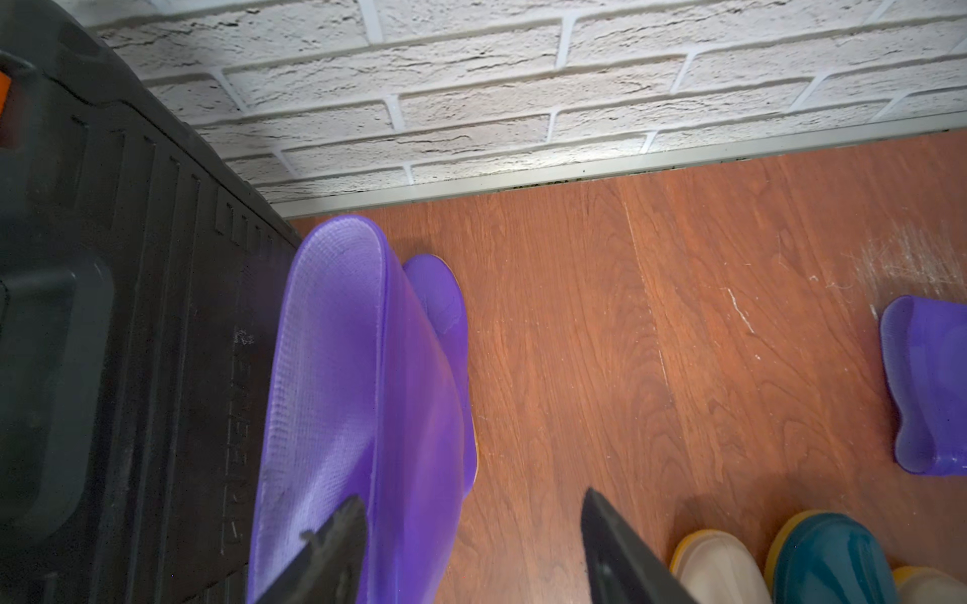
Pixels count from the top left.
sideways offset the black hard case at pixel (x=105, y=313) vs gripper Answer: left: 0.189 meters
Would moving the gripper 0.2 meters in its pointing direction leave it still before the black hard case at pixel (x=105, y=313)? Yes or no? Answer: no
